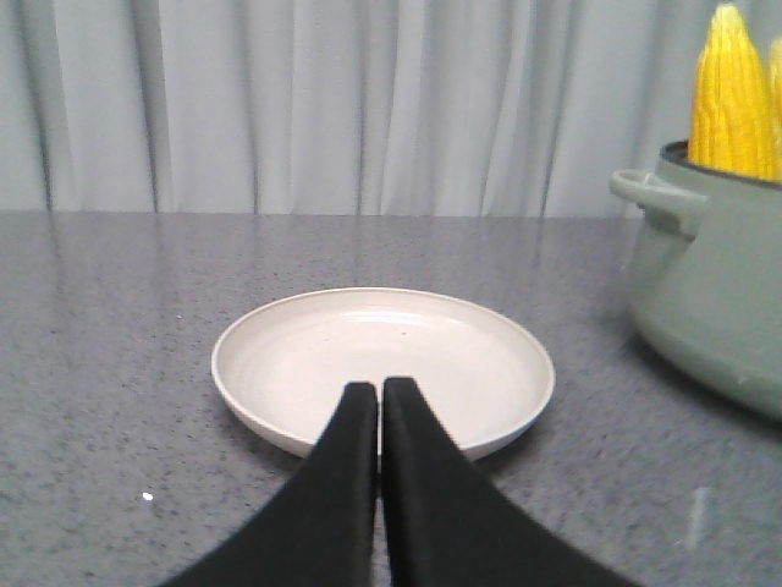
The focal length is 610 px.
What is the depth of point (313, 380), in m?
0.366
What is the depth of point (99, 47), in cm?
67.8
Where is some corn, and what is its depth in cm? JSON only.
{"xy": [731, 137], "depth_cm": 38.4}
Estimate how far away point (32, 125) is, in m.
0.710
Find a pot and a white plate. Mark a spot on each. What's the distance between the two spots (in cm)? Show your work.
Pot: pixel (704, 269), depth ~ 35.0 cm
White plate: pixel (286, 360), depth ~ 38.3 cm
Gap across the image ~ 24.9 cm
Depth gap = 38.3 - 35.0 = 3.3 cm
Total distance = sqrt(gap across the image**2 + depth gap**2) = sqrt(24.9**2 + 3.3**2) = 25.1 cm
